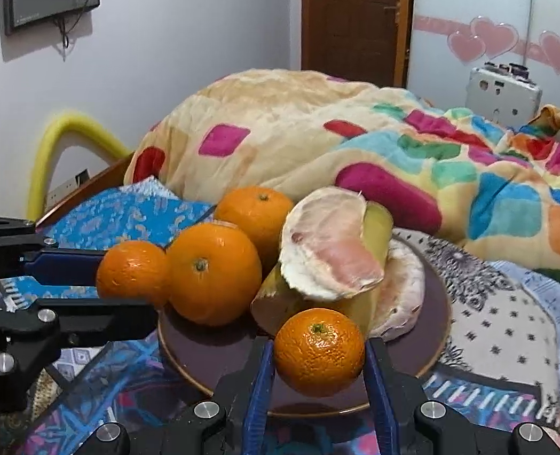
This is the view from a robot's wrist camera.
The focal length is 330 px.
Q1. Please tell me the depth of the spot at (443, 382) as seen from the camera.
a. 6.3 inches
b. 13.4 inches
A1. a

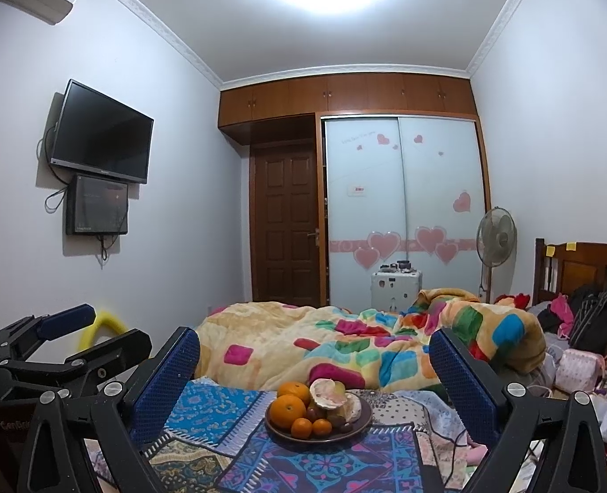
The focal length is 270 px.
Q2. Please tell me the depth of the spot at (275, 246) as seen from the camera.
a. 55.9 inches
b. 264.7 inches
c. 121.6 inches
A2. c

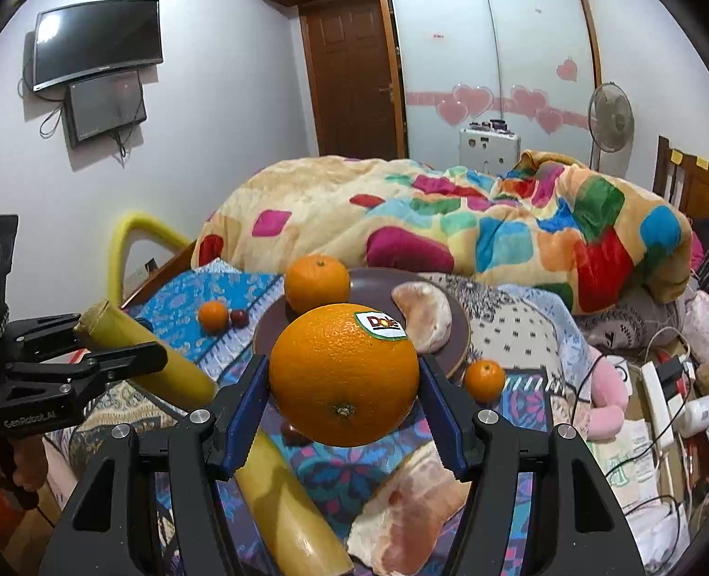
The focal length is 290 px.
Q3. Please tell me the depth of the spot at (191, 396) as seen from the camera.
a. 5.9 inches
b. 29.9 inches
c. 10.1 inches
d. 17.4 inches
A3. a

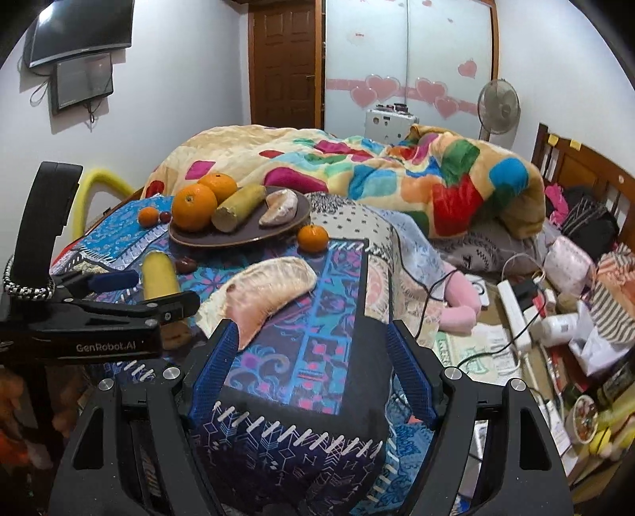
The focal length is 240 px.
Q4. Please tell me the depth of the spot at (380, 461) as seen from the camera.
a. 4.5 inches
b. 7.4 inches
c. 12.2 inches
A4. a

